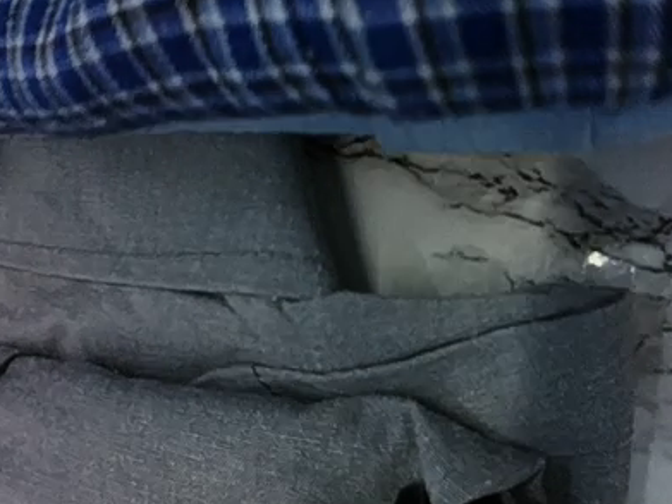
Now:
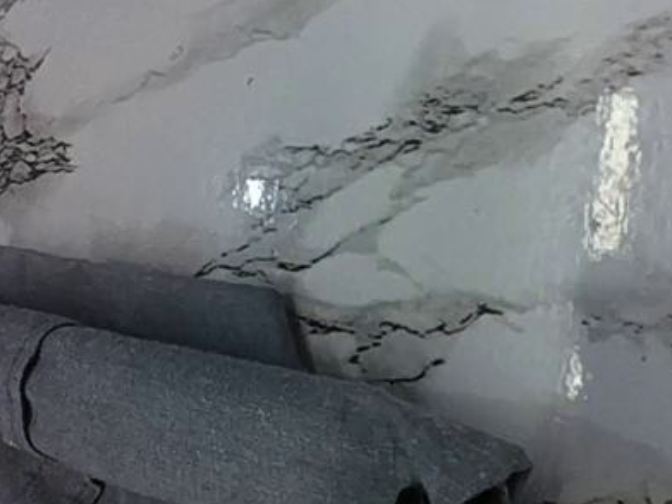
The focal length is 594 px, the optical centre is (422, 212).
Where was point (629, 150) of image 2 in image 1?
out of view
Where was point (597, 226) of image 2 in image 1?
out of view
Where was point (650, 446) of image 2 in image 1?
out of view
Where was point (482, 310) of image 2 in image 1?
out of view
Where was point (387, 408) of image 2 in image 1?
on the gripper
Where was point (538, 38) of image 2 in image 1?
out of view
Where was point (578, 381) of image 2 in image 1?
out of view
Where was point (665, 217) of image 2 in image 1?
out of view
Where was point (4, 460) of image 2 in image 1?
out of view
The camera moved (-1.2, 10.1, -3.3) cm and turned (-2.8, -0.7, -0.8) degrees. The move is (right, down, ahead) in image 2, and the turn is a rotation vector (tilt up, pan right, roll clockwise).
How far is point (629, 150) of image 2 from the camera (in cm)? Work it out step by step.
In image 1: out of view, so can't triangulate
Depth: about 12.2 cm
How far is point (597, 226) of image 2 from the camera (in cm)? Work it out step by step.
In image 1: out of view, so can't triangulate
Depth: about 12.2 cm
